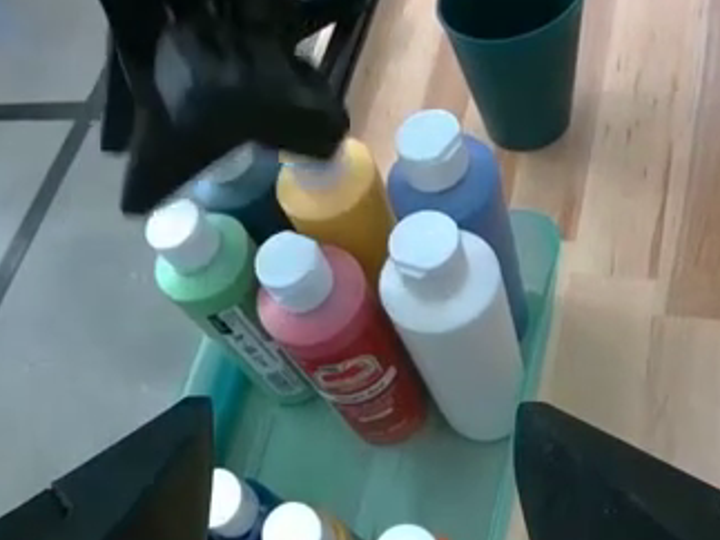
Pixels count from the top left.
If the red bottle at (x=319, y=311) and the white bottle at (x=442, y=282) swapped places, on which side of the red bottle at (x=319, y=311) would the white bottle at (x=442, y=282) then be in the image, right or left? left
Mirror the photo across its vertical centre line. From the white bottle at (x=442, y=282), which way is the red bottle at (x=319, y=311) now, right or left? right
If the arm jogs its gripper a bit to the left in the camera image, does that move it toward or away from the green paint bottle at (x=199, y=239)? toward
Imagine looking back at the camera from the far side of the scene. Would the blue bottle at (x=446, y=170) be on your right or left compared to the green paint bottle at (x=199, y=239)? left
